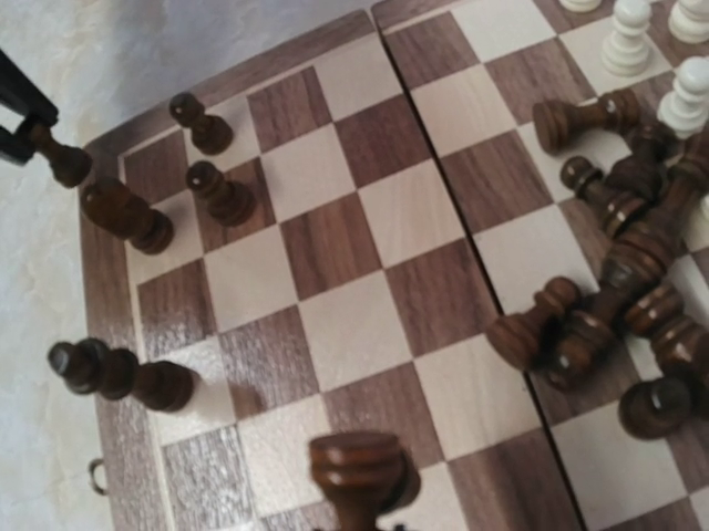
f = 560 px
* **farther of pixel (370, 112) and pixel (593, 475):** pixel (370, 112)
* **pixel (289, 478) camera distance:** 16.3 centimeters
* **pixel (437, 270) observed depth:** 17.2 centimeters
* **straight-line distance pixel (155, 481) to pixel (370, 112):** 14.8 centimeters
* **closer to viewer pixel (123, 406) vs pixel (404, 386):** pixel (404, 386)
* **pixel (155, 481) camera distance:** 17.5 centimeters
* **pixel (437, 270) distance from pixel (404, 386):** 3.7 centimeters
